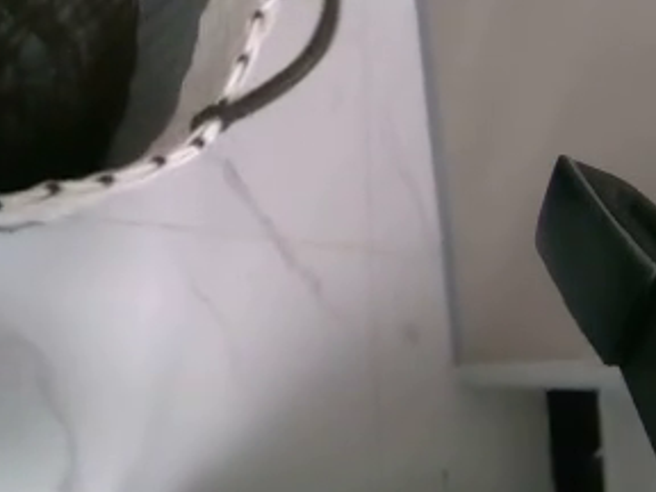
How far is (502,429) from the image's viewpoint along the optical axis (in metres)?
1.257

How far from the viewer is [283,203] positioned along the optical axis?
1049mm

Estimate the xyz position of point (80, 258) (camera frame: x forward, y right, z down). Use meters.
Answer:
(0.862, -0.299, 0.015)

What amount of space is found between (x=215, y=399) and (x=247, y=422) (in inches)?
2.23

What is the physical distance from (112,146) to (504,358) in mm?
686

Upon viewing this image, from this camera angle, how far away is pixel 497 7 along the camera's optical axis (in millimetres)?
1169

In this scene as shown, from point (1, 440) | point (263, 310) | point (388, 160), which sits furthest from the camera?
point (388, 160)

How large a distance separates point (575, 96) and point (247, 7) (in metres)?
0.676

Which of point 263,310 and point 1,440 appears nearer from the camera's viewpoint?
point 1,440

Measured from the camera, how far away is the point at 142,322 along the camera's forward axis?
90.2 centimetres

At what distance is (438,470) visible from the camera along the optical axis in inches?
45.97

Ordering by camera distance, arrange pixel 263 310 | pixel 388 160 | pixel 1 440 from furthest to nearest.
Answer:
pixel 388 160 > pixel 263 310 > pixel 1 440

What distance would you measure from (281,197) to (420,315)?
0.300 metres

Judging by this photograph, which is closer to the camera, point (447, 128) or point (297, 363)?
point (297, 363)

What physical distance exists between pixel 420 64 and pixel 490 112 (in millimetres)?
157

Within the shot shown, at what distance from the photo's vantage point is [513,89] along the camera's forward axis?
114.7 centimetres

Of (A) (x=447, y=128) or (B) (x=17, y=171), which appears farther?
(A) (x=447, y=128)

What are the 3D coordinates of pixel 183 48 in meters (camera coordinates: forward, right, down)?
(0.659, -0.133, -0.182)

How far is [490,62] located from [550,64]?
95 millimetres

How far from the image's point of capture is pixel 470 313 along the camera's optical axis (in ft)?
3.908

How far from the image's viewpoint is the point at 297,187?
106.6cm

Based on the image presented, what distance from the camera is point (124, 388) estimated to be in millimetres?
879

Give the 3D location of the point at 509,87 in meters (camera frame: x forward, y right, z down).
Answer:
(1.153, 0.267, -0.241)
